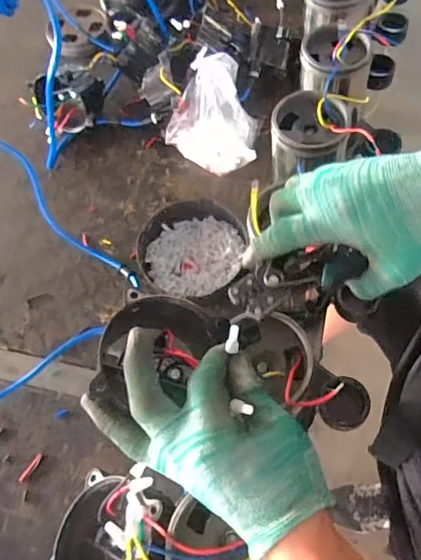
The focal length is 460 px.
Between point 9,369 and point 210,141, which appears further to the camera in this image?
point 210,141

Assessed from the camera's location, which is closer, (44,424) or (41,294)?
(44,424)

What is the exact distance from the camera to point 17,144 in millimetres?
782

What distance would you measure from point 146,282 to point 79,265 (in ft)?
0.37

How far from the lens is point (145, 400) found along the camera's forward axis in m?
0.32

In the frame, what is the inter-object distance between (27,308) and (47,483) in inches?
8.71

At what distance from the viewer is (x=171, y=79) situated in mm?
674

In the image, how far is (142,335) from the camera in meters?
0.34

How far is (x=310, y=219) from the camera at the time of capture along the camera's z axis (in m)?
0.33

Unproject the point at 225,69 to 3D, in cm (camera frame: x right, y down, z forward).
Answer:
(2.3, -30.9, 64.7)

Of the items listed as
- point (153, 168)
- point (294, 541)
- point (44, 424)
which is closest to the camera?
point (294, 541)

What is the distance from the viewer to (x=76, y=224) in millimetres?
691

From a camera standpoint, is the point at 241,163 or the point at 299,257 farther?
the point at 241,163

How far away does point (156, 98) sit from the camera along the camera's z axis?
0.71 metres

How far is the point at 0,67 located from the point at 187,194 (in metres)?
0.47

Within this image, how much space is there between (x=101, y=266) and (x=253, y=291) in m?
0.37

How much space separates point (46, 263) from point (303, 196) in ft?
1.44

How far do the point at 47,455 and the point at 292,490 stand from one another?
1.238ft

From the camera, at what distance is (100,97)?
747mm

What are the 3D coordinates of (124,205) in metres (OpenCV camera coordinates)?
(-0.127, -0.114, 0.700)

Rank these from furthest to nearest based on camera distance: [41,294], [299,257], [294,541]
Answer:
[41,294], [299,257], [294,541]

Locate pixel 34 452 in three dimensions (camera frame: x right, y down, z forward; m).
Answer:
(-0.200, 0.197, 0.571)

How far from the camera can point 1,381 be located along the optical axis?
24.17 inches
